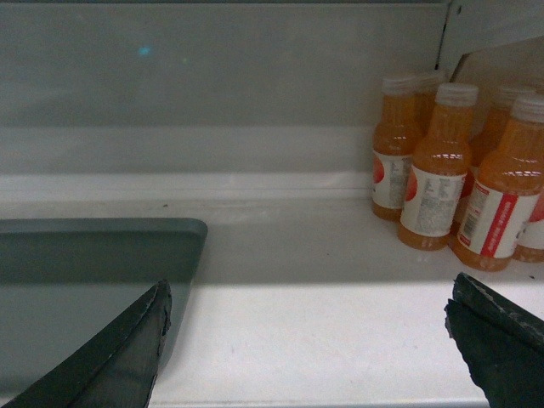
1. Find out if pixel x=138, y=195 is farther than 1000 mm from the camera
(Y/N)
N
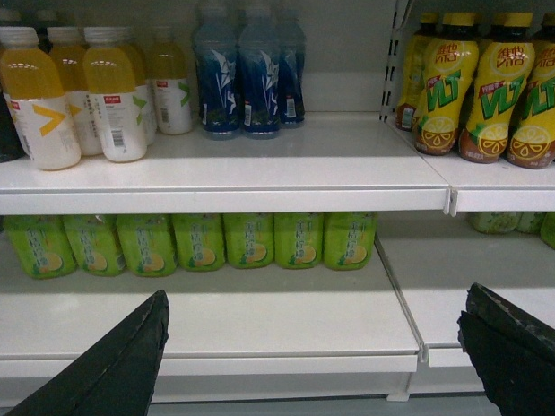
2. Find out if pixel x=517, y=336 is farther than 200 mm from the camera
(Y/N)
N
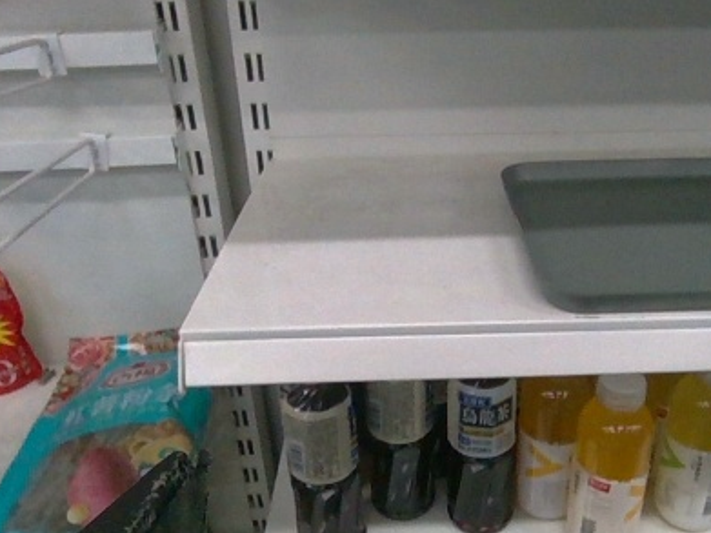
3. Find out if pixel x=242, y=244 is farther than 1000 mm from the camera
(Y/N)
N
